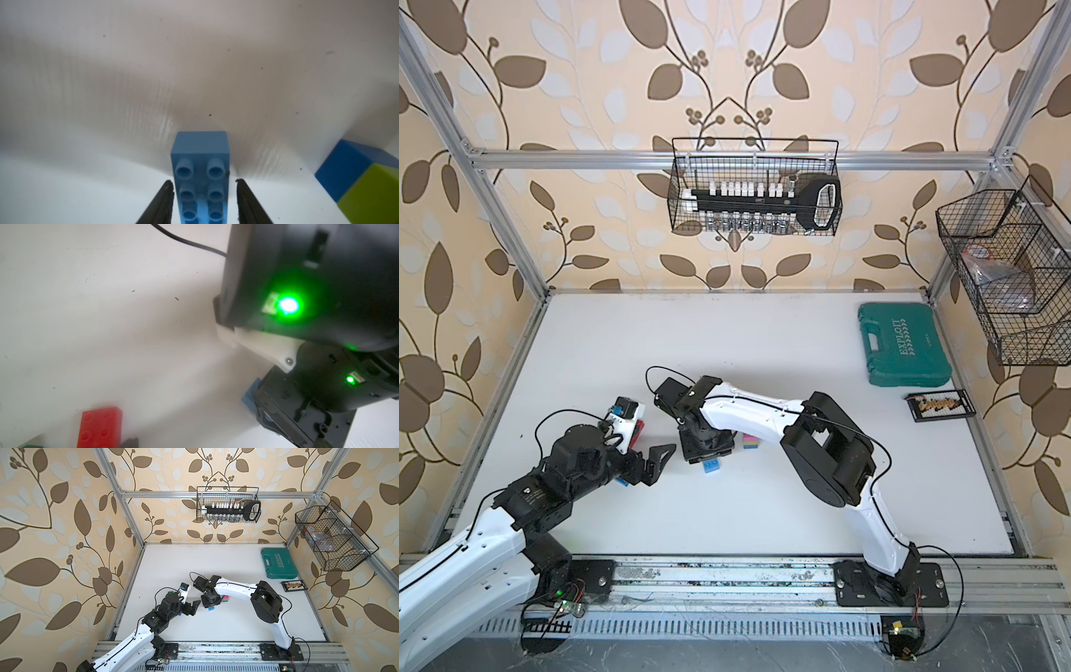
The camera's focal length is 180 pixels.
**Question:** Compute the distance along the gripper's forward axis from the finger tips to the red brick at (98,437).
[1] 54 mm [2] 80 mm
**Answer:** [1]

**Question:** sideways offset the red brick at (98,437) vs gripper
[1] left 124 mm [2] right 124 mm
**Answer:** [1]

